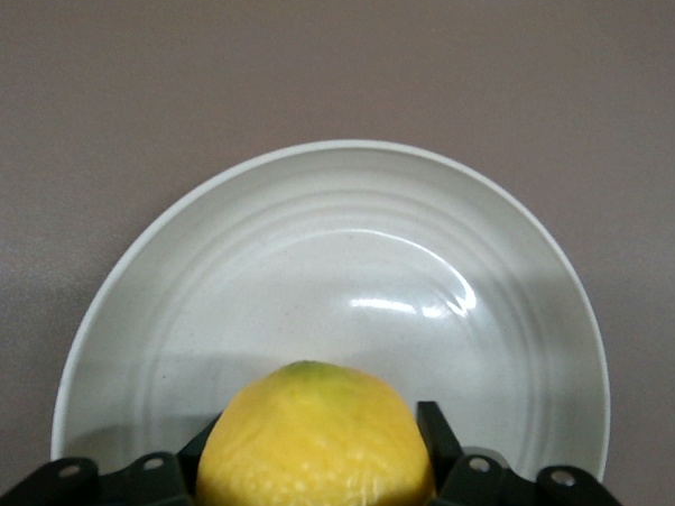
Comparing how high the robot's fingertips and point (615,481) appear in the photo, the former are higher.
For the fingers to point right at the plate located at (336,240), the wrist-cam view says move up.
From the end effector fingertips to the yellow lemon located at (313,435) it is 2.5 in.
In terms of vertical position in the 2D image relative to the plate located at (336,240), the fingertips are further down.
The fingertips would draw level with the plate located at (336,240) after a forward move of 0.5 in.
